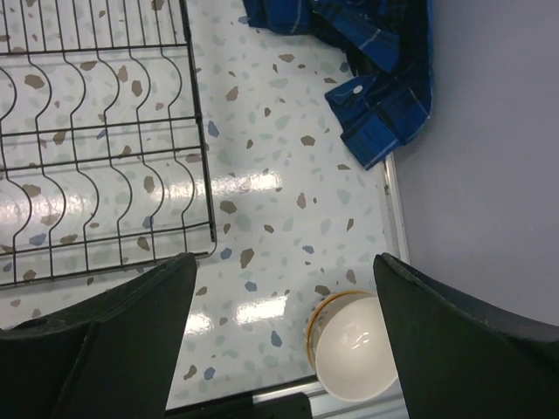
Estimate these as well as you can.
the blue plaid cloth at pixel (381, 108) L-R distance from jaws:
12.1 cm right.
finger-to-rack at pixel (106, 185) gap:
33.4 cm.
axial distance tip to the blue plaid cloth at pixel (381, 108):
29.9 cm.
